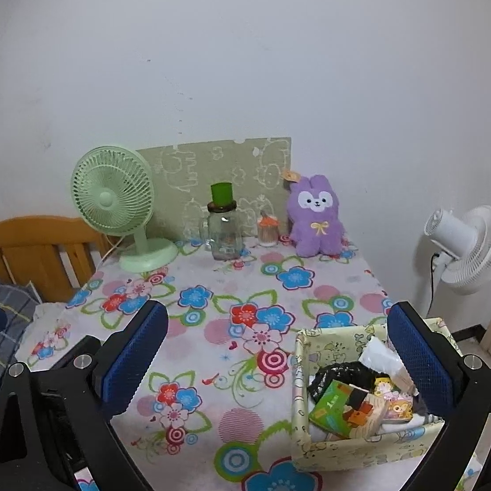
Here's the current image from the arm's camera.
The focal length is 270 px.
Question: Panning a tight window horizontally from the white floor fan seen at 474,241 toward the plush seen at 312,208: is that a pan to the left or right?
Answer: Left

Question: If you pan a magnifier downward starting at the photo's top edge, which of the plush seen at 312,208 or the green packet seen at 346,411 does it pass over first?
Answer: The plush

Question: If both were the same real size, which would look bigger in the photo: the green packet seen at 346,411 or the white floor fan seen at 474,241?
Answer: The green packet

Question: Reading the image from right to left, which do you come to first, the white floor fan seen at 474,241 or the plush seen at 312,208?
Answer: The white floor fan

